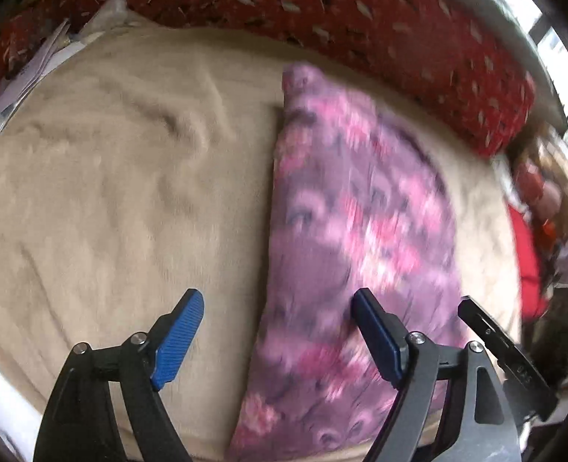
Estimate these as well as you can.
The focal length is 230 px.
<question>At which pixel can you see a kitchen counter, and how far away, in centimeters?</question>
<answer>No kitchen counter in view, so I can't say.</answer>
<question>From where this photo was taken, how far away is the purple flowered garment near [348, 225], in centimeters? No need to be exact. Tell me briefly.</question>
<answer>Somewhere near 13 cm.</answer>
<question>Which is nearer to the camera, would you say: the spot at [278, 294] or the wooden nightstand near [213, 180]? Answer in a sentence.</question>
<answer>I don't see the wooden nightstand anywhere in the frame.</answer>
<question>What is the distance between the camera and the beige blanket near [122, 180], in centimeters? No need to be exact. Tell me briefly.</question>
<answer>About 14 cm from the camera.</answer>
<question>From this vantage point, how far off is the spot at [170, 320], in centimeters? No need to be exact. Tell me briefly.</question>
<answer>About 8 cm from the camera.</answer>
